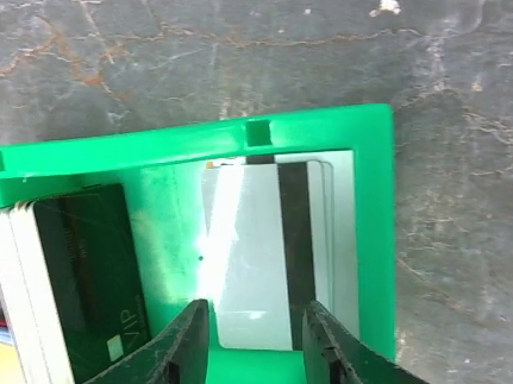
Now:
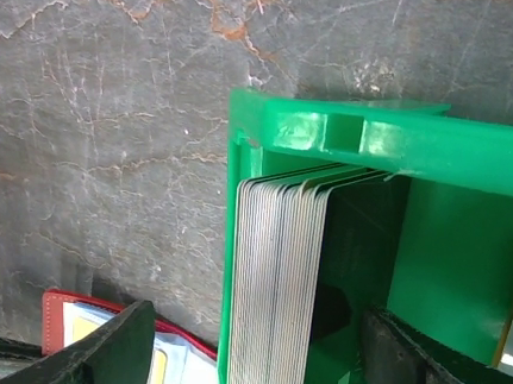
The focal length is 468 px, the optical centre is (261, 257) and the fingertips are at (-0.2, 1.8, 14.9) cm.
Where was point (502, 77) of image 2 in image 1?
[291, 97]
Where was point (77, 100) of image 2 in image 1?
out of view
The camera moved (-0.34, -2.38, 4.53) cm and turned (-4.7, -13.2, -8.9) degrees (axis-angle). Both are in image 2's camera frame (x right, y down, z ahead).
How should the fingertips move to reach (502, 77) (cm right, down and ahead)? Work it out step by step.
In image 1: (291, 97)
Lens distortion: small
Without the rotation = (291, 97) rotated by (4.7, 13.2, 8.9) degrees = (436, 59)
Shift in x = 436 - 502 = -66 px
Pixels from centre = 436 - 261 = 175 px
Depth = (focal length * move right - pixels from centre * move ahead) / shift = (468 * (-0.34) - 175 * 4.53) / (-66) = (-159.12 - 792.75) / (-66) = -951.87 / (-66) = 14.4 cm
Right of the camera = (x - centre x) * depth / focal length = (502 - 261) * 14.4 / 468 = 7.4 cm
Down from the camera = (y - centre y) * depth / focal length = (77 - 257) * 14.4 / 468 = -5.5 cm
Offset = (right, down, depth) - fingertips = (7.4, -5.5, 14.4) - (-0.2, 1.8, 14.9) = (7.6, -7.3, -0.5) cm
Between the fingers? no
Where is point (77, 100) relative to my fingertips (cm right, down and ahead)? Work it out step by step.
In image 1: out of view, so can't triangulate
Estimated depth ~ 22.7 cm
Right of the camera = (x - centre x) * depth / focal length = (77 - 261) * 22.7 / 468 = -8.9 cm
Down from the camera = (y - centre y) * depth / focal length = (100 - 257) * 22.7 / 468 = -7.6 cm
Offset = (right, down, depth) - fingertips = (-8.9, -7.6, 22.7) - (-0.2, 1.8, 14.9) = (-8.7, -9.4, 7.8) cm
Between the fingers? no
